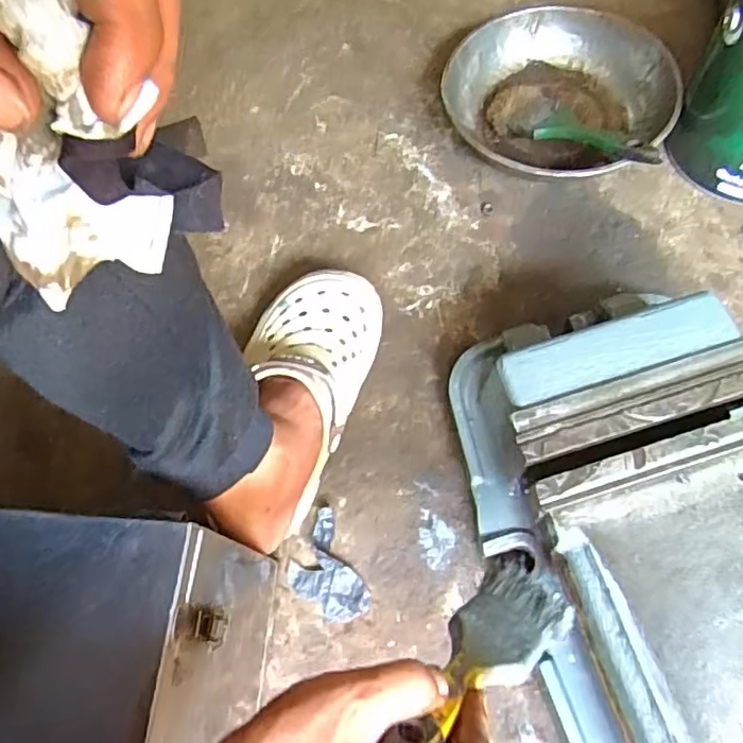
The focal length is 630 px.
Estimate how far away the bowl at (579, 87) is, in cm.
70.1
